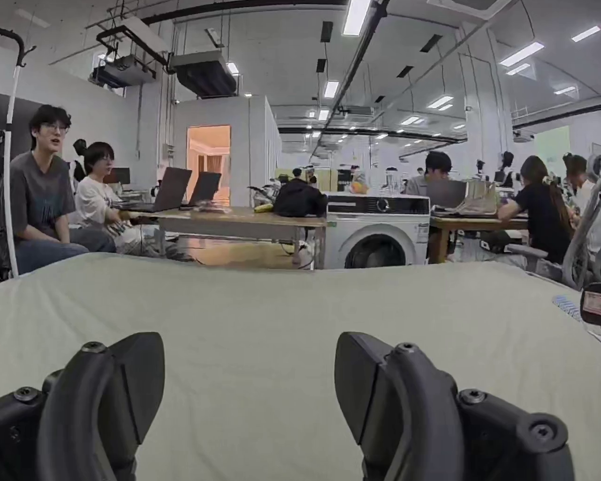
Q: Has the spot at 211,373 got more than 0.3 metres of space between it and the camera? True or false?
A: true
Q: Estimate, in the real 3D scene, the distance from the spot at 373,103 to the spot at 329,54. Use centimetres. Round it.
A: Approximately 229 centimetres.
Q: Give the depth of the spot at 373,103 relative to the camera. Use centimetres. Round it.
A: It's roughly 764 centimetres from the lens.
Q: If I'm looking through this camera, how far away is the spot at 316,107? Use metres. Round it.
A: It's about 7.35 metres away.
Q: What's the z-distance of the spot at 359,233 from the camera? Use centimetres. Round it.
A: Roughly 137 centimetres from the viewpoint.
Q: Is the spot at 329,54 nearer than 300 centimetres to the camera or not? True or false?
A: false
